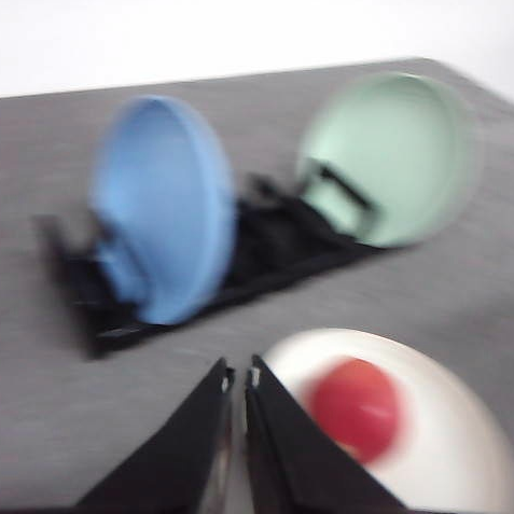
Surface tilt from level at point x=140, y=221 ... 67 deg
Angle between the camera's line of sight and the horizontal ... 44 deg
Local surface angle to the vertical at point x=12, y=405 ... 90 deg
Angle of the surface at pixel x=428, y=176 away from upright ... 28 deg
